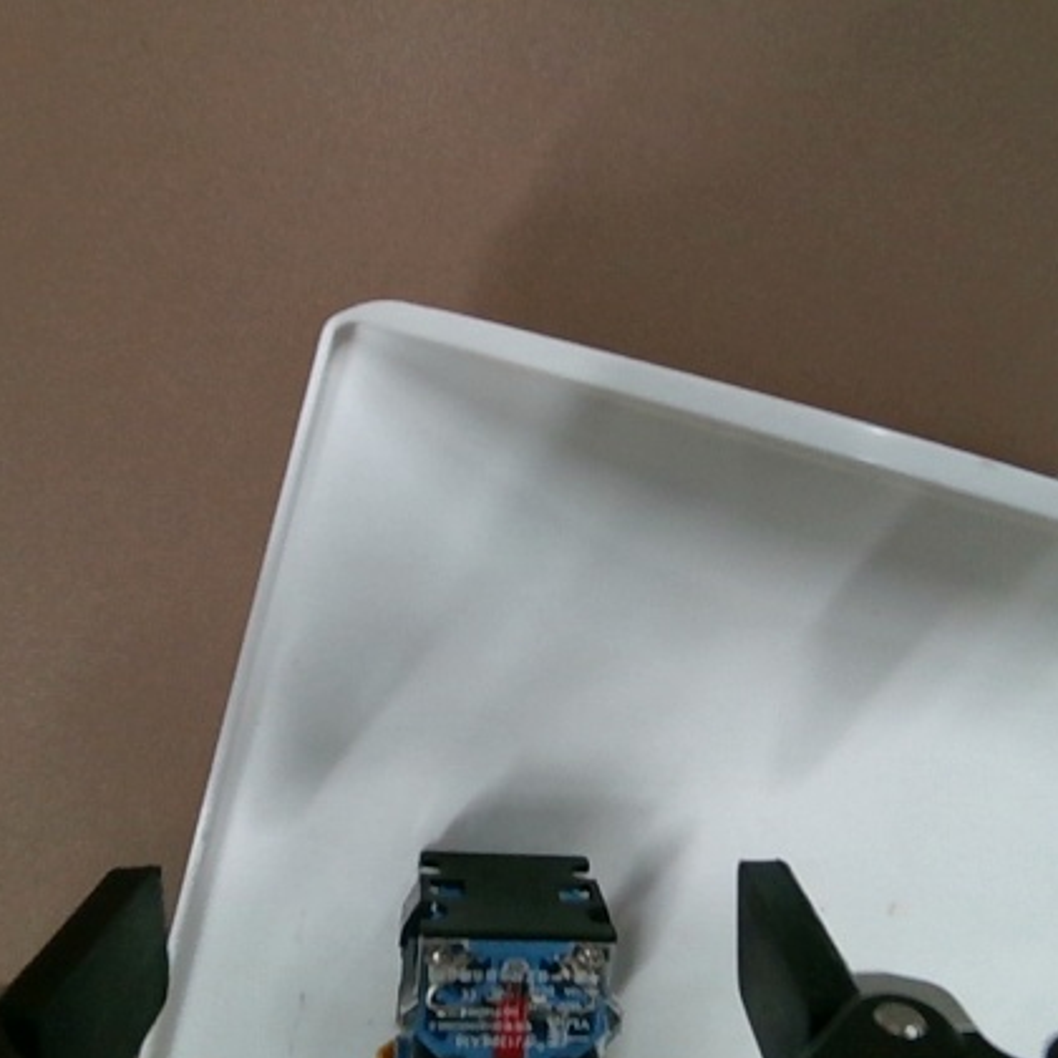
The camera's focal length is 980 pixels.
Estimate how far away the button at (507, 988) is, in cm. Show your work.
Physical size ≈ 3.5 cm
Edges: (399, 988), (610, 988)
Apparent size = 610 − 399 = 211 px
Depth = focal length × physical size ÷ apparent size = 980 × 3.5 ÷ 211 = 16.3 cm
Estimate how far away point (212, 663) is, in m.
0.25
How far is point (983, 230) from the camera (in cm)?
25.1
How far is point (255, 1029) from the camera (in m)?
0.19
